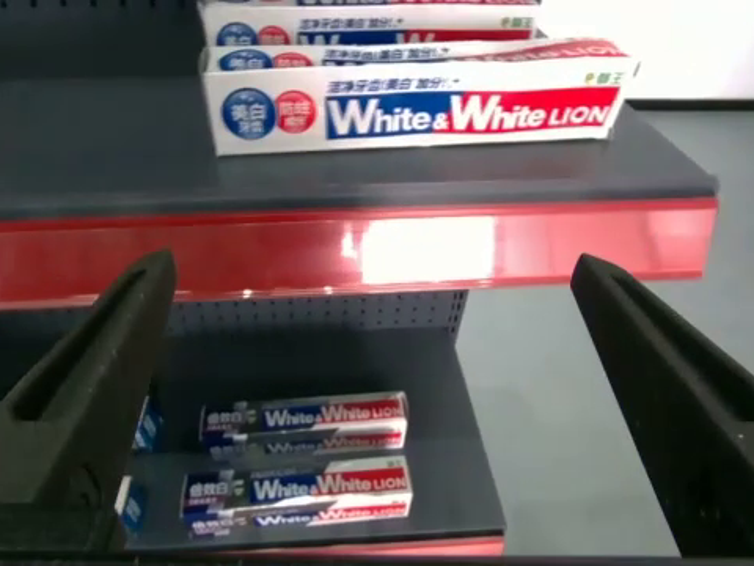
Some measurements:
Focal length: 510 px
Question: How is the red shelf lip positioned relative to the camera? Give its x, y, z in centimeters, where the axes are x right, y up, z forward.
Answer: (-14.2, 0.8, 23.4)

